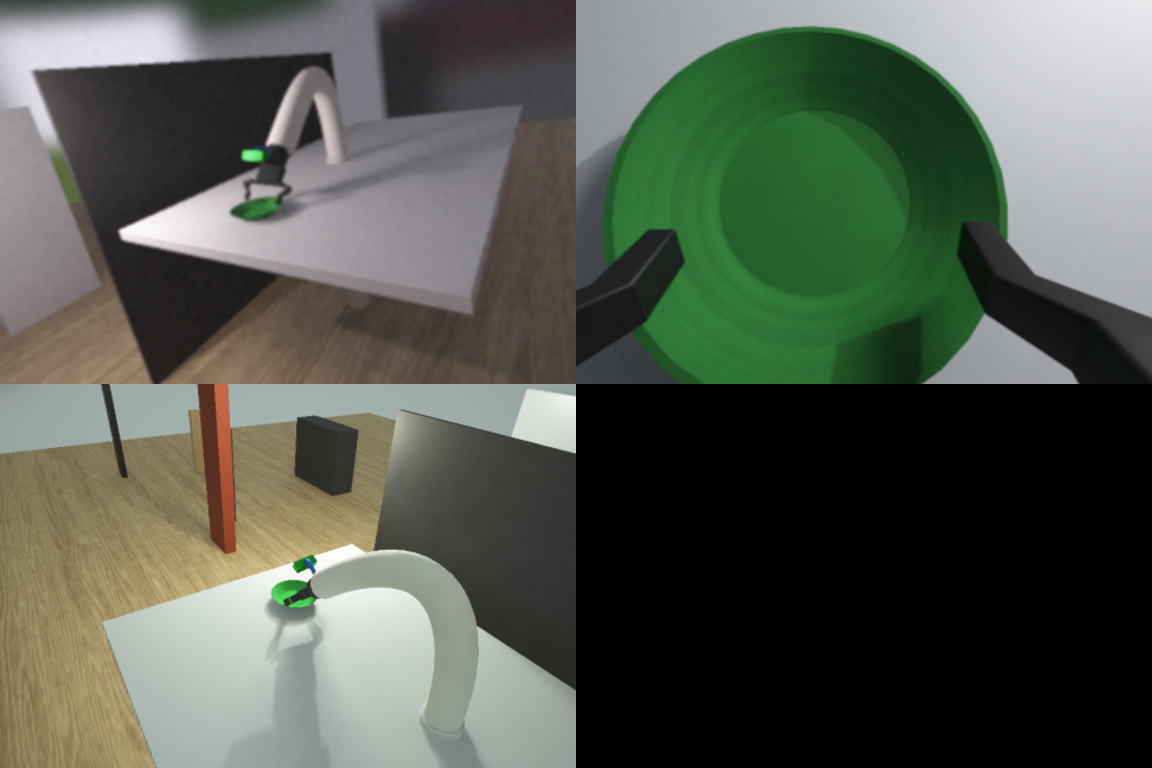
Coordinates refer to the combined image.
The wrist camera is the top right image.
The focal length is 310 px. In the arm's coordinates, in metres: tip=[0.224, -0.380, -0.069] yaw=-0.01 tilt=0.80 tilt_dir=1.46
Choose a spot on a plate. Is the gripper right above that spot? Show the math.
Plate: pixel (807, 218)
Where the gripper would land if lowered straight down: (818, 250)
Error right in the picture ~ -0.004 m
Error up in the picture ~ 0.013 m
Picture right, in the arm's axes = (cos(yaw), sin(yaw)) = (cos(-0.01), sin(-0.01)) = (1.000, -0.010)
Picture up, in the arm's axes = (-sin(yaw), cos(yaw)) = (0.010, 1.000)
Move = error right * picture right + error up * picture up = -0.004 * (1.000, -0.010) + 0.013 * (0.010, 1.000) = (-0.004, 0.013) m
Target = tip + move = (0.224, -0.380) + (-0.004, 0.013) = (0.220, -0.367) m
Distance to move = sqrt((-0.004)**2 + 0.013**2) = 0.014 m
Lined up (within 0.02 m)? 0.014 < 0.02, so yes
